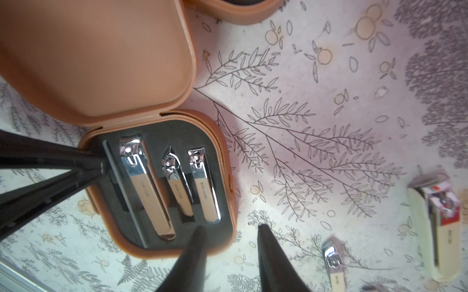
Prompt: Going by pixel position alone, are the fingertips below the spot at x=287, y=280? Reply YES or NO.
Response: NO.

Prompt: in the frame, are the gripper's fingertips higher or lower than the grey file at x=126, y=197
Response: In the frame, the gripper's fingertips appear lower than the grey file at x=126, y=197.

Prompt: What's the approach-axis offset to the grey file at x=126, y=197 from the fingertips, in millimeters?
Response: The grey file at x=126, y=197: 34 mm.

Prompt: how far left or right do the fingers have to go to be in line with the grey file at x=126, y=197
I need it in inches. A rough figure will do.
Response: Close to 3 in to the left.

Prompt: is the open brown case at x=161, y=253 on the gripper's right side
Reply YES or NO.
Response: NO.

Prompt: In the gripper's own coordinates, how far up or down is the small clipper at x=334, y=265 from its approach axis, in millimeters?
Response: You'd move 50 mm down.

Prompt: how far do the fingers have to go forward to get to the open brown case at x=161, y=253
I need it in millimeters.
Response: 25 mm along the approach axis.

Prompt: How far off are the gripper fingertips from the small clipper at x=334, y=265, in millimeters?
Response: Looks like 96 mm.

